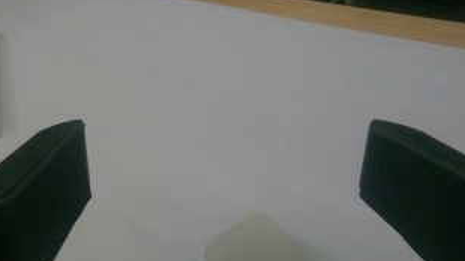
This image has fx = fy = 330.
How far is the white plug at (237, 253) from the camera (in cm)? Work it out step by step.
Actual span ≈ 4.4 cm
Endpoints: (204, 253), (299, 253)
Span in pixels = 299 − 204 = 95 px
Depth = focal length × actual span / span in pixels = 330 × 4.4 / 95 = 15.3 cm
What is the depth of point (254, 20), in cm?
38.3
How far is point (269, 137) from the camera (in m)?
0.241
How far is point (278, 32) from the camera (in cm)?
35.8
